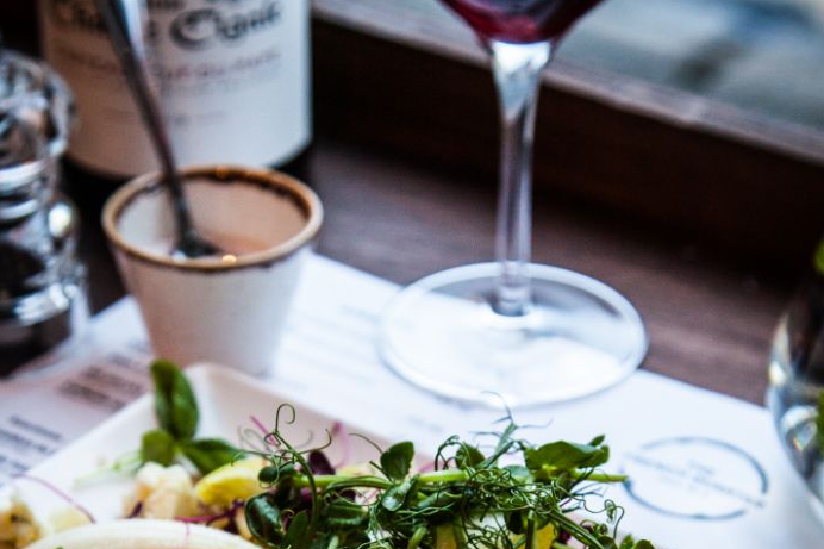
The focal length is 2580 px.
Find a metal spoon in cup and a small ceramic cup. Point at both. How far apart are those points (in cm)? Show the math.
Metal spoon in cup: at (135, 70), depth ~ 67.6 cm
Small ceramic cup: at (222, 282), depth ~ 64.9 cm
Gap across the image ~ 6.3 cm
Depth gap = 67.6 - 64.9 = 2.7 cm
Distance = sqrt(gap across the image**2 + depth gap**2) = sqrt(6.3**2 + 2.7**2) = 6.9 cm
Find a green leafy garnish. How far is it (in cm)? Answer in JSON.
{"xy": [442, 546], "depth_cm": 54.8}
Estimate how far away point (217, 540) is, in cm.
56.5
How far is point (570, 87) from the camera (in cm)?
74.9
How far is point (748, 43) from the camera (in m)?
0.840
